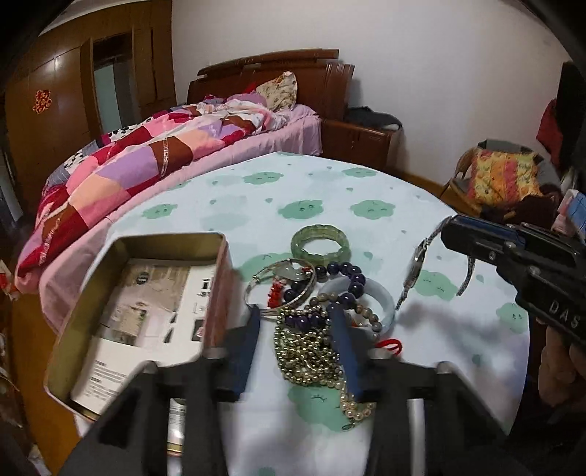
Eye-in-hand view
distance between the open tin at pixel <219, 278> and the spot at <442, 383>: 173 millimetres
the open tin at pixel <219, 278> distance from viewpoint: 182 millimetres
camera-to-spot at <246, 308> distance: 203 millimetres
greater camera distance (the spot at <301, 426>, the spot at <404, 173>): The spot at <404, 173>
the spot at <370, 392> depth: 63 millimetres
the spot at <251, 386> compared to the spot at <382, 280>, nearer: The spot at <251, 386>
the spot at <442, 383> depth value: 57 millimetres
